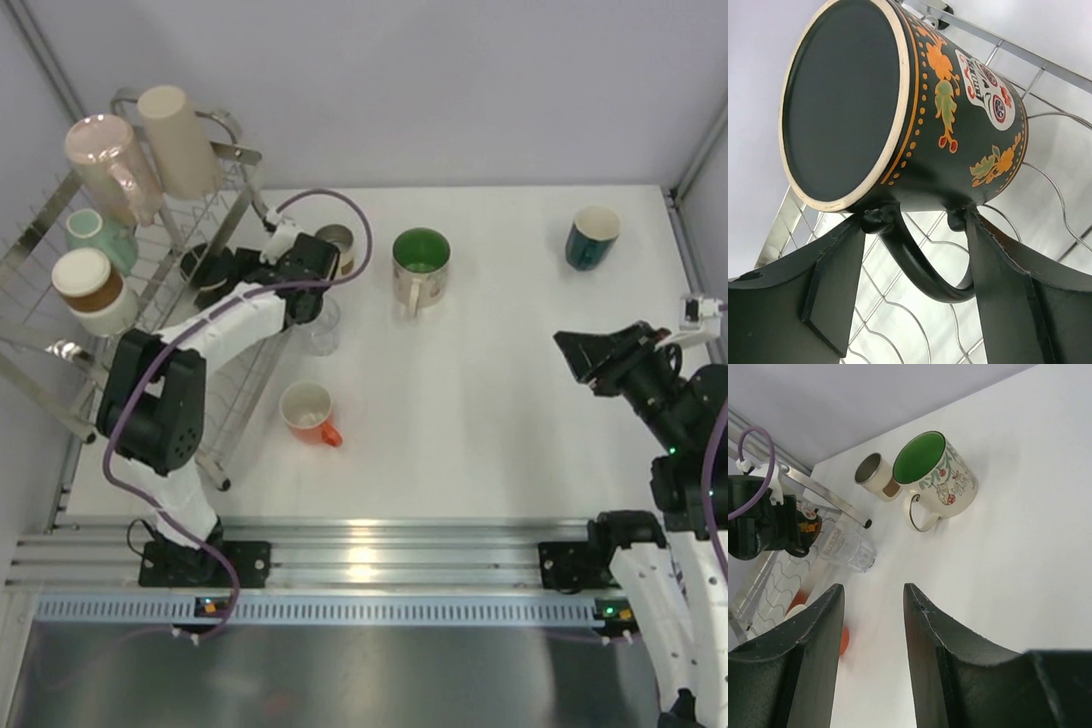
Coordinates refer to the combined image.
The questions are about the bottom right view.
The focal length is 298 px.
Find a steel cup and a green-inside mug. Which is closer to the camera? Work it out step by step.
Steel cup: at (874, 476), depth ≈ 58.7 cm
Green-inside mug: at (938, 474), depth ≈ 43.9 cm
Comparison: 43.9 < 58.7
Answer: green-inside mug
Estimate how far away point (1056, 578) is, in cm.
35.4
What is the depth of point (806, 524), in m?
0.572
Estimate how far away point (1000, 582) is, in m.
0.401
